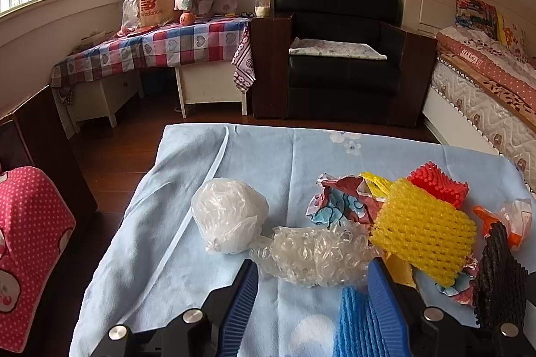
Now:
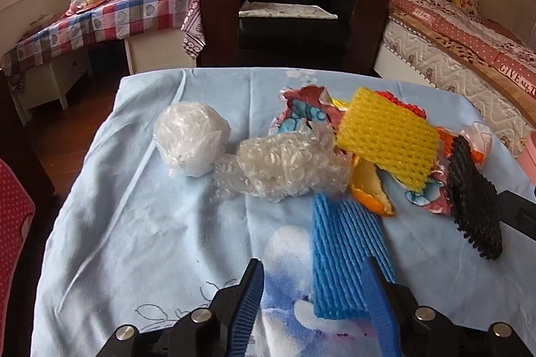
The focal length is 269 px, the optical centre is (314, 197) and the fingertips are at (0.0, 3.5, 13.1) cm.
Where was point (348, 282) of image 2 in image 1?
out of view
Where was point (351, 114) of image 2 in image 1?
[388, 211]
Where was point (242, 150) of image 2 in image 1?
[276, 241]
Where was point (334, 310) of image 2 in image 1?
out of view
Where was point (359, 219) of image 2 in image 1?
[383, 316]
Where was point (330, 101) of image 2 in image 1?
[367, 190]
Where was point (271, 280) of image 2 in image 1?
out of view
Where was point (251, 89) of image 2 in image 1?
[293, 154]
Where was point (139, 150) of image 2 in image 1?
[178, 213]
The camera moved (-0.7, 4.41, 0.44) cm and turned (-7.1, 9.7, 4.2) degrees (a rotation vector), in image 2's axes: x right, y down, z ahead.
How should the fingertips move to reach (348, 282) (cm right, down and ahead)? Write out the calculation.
In image 1: out of view, so can't triangulate
Depth by eye ≈ 14.6 cm
Right of the camera ≈ 1.9 cm
Down from the camera ≈ 4.8 cm
From the fingertips = (right, down, depth) − fingertips = (1.9, 4.8, 14.6) − (0.0, 3.5, 13.1) = (1.9, 1.3, 1.5) cm
Between the fingers? maybe
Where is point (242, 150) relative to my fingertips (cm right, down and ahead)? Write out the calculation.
In image 1: (276, 241)
Lens distortion: small
Without the rotation = (276, 241) rotated by (7.1, -9.7, -4.2) degrees = (231, 213)
Disparity in y = 213 − 150 = 63 px
Pixels from centre = 213 − 197 = 16 px
Depth = (focal length × move down − pixels from centre × move ahead) / disparity = (269 × 4.41 − 16 × 0.44) / 63 = (1186.29 − 7.04) / 63 = 1179.25 / 63 = 18.7 cm
Right of the camera ≈ -5.2 cm
Down from the camera ≈ -3.4 cm
From the fingertips = (right, down, depth) − fingertips = (-5.2, -3.4, 18.7) − (0.0, 3.5, 13.1) = (-5.2, -6.9, 5.6) cm
Between the fingers? no
